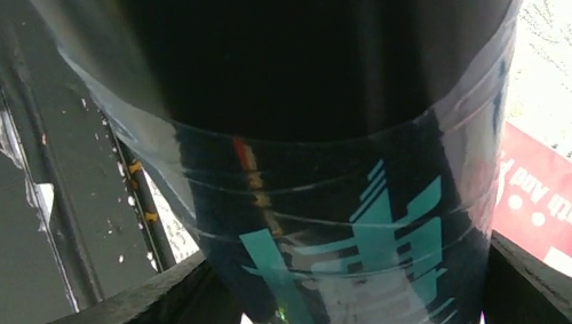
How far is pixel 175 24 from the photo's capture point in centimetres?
5.3

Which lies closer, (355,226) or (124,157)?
(355,226)

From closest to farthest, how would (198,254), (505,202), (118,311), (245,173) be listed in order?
(245,173) → (118,311) → (198,254) → (505,202)

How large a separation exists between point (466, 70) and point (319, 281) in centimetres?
4.3

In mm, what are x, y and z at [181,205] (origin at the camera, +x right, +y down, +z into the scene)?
(-16, 7, 80)

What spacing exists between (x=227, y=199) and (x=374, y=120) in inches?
0.96

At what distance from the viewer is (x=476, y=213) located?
8.4 cm

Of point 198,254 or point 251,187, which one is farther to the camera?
point 198,254

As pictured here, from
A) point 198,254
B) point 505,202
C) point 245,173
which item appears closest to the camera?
point 245,173

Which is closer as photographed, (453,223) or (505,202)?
(453,223)

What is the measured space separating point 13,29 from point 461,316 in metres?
0.412

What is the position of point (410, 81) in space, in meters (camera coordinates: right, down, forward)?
(0.015, -0.010, 0.059)

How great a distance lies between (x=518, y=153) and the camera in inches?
15.96

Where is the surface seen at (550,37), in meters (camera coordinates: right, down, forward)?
(0.255, -0.121, 0.448)

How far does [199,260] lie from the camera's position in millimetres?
118

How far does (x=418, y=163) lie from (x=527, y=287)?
47mm

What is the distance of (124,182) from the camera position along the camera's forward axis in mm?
396

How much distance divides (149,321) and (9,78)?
1.229 ft

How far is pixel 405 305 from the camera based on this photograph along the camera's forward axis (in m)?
0.091

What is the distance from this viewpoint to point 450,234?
82mm

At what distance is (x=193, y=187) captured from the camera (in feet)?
0.240

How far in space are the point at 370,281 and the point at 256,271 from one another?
0.77 inches

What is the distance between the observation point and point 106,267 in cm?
38.3
